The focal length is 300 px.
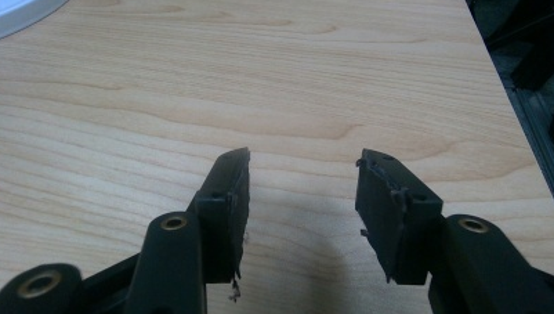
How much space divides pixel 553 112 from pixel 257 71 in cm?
139.0

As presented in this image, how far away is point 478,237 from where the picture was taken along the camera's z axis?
63 millimetres

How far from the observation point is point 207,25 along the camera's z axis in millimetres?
218

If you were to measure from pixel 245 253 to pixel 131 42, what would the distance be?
0.542 ft

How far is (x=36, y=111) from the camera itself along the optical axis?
15.9 cm

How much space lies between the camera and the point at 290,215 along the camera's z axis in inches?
5.12

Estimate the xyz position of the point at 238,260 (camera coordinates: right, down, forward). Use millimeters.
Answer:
(-10, 28, 81)

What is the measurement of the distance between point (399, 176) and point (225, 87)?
124mm

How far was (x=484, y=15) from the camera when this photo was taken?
135.0cm

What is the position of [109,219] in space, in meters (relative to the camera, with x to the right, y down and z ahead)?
(-0.070, 0.026, 0.125)

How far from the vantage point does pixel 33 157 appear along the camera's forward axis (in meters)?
0.14

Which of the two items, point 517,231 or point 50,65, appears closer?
point 517,231

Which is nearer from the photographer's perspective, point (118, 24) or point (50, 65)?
point (50, 65)

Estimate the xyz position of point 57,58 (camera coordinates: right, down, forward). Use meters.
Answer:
(-0.138, -0.062, 0.187)

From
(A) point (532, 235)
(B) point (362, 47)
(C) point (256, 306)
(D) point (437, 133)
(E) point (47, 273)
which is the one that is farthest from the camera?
(B) point (362, 47)

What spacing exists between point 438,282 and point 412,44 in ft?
0.63

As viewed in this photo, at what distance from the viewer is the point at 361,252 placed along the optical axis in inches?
4.80

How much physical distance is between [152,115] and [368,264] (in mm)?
129

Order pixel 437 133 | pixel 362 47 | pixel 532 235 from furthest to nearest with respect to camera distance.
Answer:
pixel 362 47 > pixel 437 133 > pixel 532 235

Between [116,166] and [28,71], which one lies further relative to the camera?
[28,71]

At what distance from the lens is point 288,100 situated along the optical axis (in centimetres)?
17.4

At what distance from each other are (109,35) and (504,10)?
175.2cm

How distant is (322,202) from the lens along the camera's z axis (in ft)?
0.44
